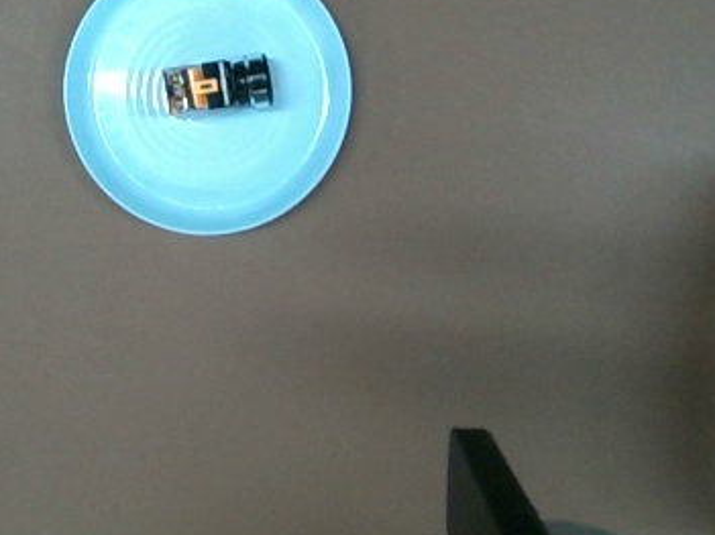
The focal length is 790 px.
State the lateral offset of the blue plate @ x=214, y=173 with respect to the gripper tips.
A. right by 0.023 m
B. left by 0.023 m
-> B
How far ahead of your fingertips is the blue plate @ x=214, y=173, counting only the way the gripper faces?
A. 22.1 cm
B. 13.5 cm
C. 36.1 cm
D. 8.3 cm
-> C
